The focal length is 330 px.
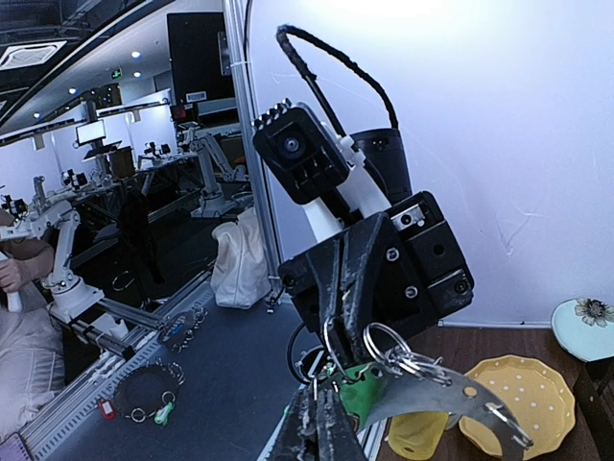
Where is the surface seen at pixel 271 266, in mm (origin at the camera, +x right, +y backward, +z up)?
(-90, -744, -89)

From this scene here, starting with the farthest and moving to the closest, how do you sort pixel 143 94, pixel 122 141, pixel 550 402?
1. pixel 143 94
2. pixel 122 141
3. pixel 550 402

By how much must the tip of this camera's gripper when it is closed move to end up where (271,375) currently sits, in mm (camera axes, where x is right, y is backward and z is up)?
(-72, -438, -203)

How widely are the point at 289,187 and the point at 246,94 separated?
20.19 inches

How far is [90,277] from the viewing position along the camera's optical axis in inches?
92.04

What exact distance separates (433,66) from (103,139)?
340.1 centimetres

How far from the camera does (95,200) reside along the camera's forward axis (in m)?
2.72

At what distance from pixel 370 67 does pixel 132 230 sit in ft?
6.33

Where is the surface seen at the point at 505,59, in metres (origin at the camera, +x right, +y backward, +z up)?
(0.325, -0.430, 0.282)

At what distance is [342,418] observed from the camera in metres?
0.07

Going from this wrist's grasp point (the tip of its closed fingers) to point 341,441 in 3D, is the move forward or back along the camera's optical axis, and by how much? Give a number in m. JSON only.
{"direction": "back", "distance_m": 0.029}

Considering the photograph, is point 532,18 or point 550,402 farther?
point 532,18

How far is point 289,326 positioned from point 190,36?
2.227 feet

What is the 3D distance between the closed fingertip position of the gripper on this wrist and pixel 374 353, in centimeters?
2.5

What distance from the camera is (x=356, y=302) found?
0.366 ft

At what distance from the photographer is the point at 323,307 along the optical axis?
119mm

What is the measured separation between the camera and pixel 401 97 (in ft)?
1.73

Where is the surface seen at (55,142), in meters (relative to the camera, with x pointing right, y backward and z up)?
(-2.822, -2.743, 0.936)

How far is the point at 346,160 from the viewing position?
0.18 metres

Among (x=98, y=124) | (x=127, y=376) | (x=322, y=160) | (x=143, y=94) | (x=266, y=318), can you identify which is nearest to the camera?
(x=322, y=160)

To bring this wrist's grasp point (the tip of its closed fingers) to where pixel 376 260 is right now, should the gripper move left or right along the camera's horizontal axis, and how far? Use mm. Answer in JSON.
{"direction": "right", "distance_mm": 26}

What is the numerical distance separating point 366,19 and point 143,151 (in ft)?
12.42

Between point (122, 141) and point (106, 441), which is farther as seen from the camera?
point (122, 141)

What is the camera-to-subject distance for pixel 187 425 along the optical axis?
42.9cm

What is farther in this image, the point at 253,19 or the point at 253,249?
the point at 253,249

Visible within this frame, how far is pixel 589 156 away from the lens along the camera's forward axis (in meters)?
0.42

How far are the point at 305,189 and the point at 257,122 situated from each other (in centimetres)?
4.4
